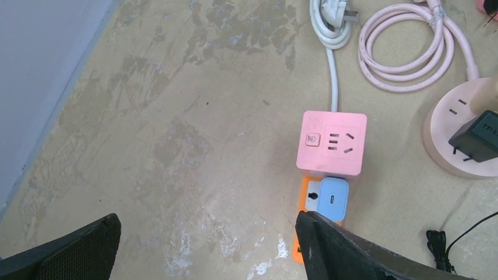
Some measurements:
Question: What's the straight-line gap from fingertip to the black plug adapter @ (485, 138), in m?
Answer: 0.254m

